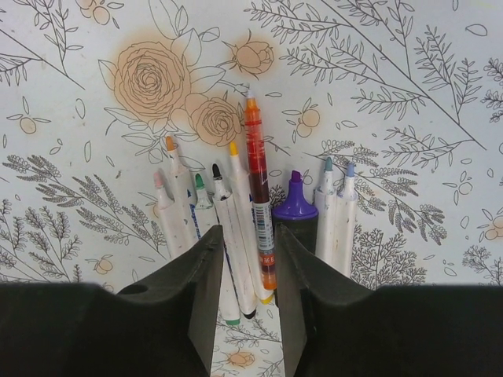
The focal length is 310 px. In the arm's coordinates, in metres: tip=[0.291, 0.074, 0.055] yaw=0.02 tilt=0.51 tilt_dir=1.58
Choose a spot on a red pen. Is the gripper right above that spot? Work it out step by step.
Red pen: at (257, 164)
Going straight down, the gripper lands at: (249, 205)
Error right in the picture ≈ 0.004 m
Error up in the picture ≈ 0.024 m
Picture right, in the arm's axes = (cos(yaw), sin(yaw)) = (cos(0.02), sin(0.02)) = (1.000, 0.020)
Picture up, in the arm's axes = (-sin(yaw), cos(yaw)) = (-0.020, 1.000)
Move = error right · picture right + error up · picture up = 0.004 · (1.000, 0.020) + 0.024 · (-0.020, 1.000) = (0.004, 0.024) m
Target = tip + move = (0.291, 0.074) + (0.004, 0.024) = (0.295, 0.098) m
Length of the move = √(0.004² + 0.024²) = 0.024 m
Lined up (within 0.02 m)? 0.024 ≥ 0.02, so no
